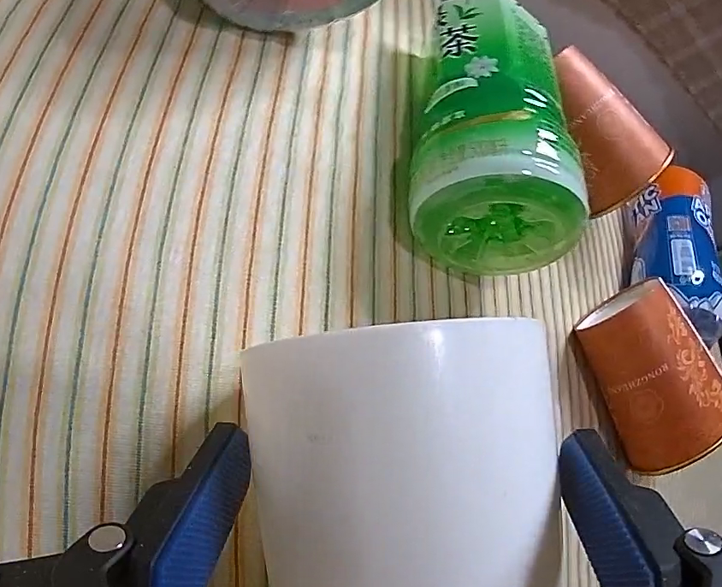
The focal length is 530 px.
Which is the more distant of point x=436, y=231 and the plain white cup at x=408, y=528?
A. the plain white cup at x=408, y=528
B. point x=436, y=231
Answer:
B.
Find the distance between point x=251, y=380 and the camera.
A. 7.6 centimeters
B. 10.8 centimeters
C. 5.3 centimeters
D. 15.5 centimeters
Answer:
B.
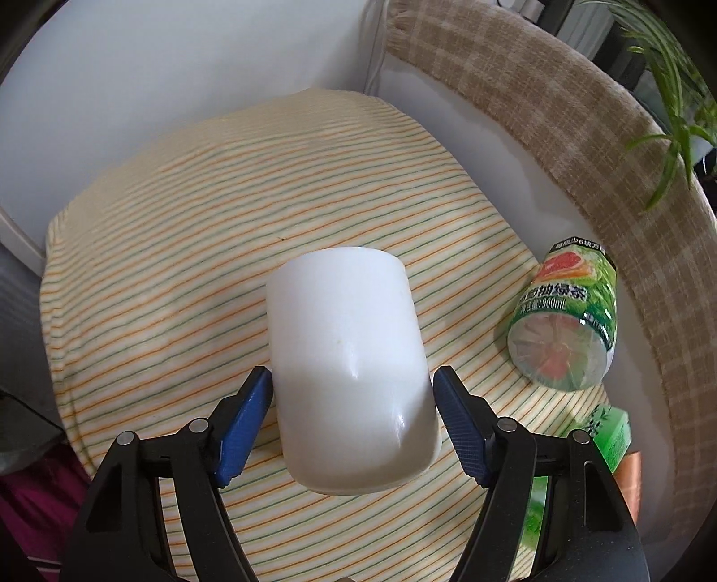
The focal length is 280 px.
Which is the more distant of the plain white cup at x=350, y=366 and the striped cloth at x=179, y=250?
A. the plain white cup
B. the striped cloth
Answer:
B.
Find the distance between the green tea bottle at x=569, y=323 and the camera.
A. 5.9 centimeters
B. 12.5 centimeters
Answer:
B.
